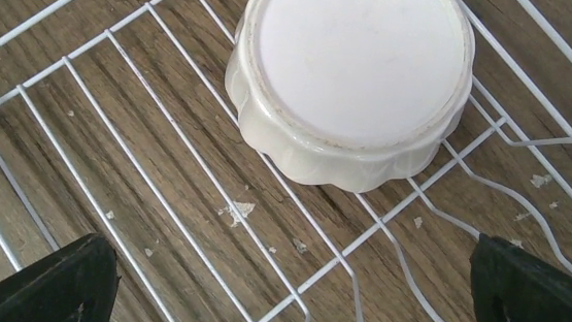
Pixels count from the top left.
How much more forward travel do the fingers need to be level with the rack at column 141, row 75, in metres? roughly 0.155 metres
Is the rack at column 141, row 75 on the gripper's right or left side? left
